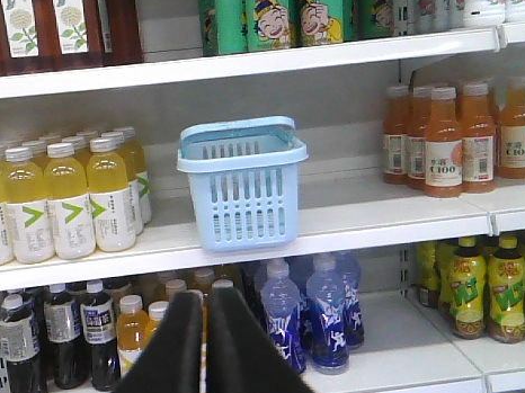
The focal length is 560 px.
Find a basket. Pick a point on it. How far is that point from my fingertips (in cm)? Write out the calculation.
Where the fingertips would meet: pixel (202, 327), depth ≈ 12.0 cm
Basket: pixel (249, 206), depth ≈ 83.0 cm
Forward = object depth - fingertip depth = 83.0 - 12.0 = 71.0 cm
Right of the fingertips ≈ 7.1 cm
Down from the fingertips ≈ -0.3 cm
Straight-line distance = √(forward² + right² + down²) = √(71.0² + 7.1² + (-0.3)²) = 71.4 cm
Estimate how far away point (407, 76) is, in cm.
120.0
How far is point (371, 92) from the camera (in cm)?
120.4
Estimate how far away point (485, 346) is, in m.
1.064
